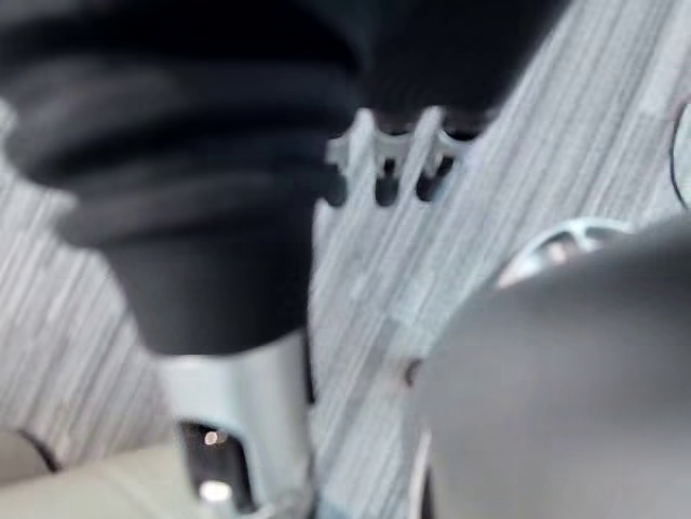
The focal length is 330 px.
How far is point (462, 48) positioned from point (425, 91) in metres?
0.014

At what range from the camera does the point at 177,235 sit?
6.7 cm

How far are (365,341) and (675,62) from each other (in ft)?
2.458

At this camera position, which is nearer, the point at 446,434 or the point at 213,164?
the point at 213,164

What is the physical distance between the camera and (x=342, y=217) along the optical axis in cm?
63.8

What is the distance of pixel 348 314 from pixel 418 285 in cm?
14.2

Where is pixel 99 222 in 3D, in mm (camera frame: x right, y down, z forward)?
(-48, -10, 66)

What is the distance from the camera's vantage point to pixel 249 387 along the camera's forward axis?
0.260ft

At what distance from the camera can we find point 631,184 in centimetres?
55.2

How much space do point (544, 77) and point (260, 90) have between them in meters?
0.741

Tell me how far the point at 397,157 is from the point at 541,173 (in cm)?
54.8

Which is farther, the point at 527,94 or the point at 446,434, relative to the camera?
the point at 527,94

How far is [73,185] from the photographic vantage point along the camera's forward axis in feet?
0.215

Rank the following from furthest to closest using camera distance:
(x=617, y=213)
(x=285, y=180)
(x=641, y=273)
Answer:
(x=617, y=213), (x=641, y=273), (x=285, y=180)

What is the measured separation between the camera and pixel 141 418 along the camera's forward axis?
0.697m

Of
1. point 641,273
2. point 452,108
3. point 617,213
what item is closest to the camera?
point 641,273

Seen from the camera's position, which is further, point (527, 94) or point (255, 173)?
point (527, 94)

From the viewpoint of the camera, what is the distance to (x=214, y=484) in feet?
0.268

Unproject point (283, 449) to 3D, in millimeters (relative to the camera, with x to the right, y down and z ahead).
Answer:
(-14, 47, 85)

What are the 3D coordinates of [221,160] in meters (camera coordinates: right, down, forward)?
(-0.023, -0.022, 0.064)

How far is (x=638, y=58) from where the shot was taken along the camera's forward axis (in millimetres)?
567

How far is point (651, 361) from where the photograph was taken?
0.213 ft

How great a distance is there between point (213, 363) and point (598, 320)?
93 mm
